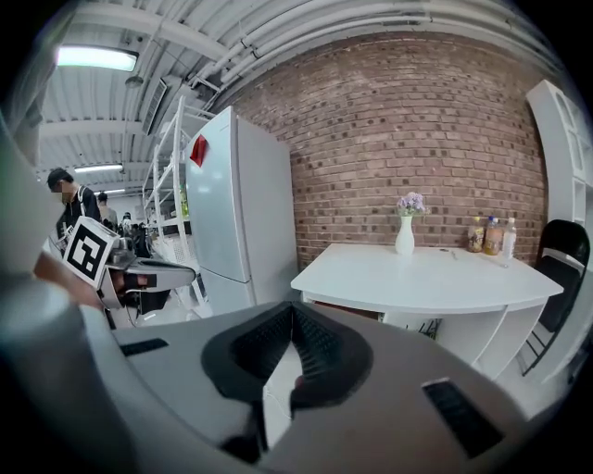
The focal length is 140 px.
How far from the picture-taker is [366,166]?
2.656ft

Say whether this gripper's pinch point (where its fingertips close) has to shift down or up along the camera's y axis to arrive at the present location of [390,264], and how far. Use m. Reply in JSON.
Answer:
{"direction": "down", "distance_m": 0.089}

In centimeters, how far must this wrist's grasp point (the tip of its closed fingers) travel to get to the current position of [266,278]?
72.5

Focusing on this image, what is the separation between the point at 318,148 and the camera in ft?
3.084

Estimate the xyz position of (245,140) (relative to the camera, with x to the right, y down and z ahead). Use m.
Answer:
(-0.245, -0.465, 0.599)

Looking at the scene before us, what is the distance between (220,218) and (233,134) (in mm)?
399

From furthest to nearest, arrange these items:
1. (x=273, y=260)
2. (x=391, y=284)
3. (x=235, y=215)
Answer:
(x=273, y=260) → (x=235, y=215) → (x=391, y=284)

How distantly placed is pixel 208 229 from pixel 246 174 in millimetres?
360

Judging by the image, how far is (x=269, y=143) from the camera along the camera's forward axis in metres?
0.773

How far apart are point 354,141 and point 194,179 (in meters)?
1.057

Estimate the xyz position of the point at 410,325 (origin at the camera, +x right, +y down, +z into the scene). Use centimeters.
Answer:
(84.6, 66.6, 74.2)

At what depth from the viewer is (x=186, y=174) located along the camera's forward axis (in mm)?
763

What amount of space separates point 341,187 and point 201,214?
35.76 inches

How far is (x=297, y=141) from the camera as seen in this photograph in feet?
3.293

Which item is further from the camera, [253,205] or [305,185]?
[305,185]

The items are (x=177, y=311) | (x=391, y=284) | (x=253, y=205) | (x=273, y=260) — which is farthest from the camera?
(x=177, y=311)

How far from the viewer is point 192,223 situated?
0.811 m

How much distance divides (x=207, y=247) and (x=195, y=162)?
499 mm

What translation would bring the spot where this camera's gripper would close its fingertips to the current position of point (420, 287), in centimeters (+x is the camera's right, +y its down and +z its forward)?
(43.8, 13.0, 26.5)

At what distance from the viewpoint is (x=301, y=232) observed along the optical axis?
1.143 metres

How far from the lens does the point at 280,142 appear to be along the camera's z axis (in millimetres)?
876

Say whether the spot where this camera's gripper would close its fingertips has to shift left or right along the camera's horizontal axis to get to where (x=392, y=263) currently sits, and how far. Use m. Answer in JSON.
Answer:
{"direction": "right", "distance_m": 0.471}

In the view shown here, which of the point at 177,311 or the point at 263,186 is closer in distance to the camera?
the point at 263,186

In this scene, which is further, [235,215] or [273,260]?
[273,260]

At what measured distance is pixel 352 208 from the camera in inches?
35.96

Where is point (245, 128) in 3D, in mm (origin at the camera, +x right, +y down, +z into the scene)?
(-251, -536, 590)

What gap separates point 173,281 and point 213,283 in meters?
0.772
